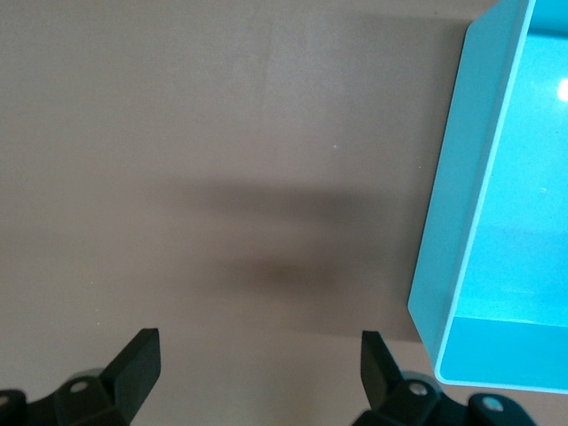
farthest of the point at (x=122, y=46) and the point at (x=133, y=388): The point at (x=122, y=46)
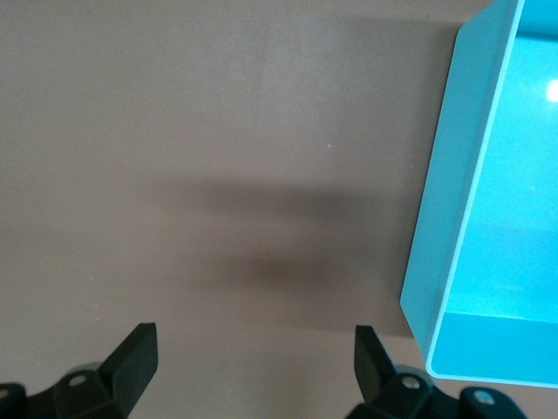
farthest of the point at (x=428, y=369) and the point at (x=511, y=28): The point at (x=428, y=369)
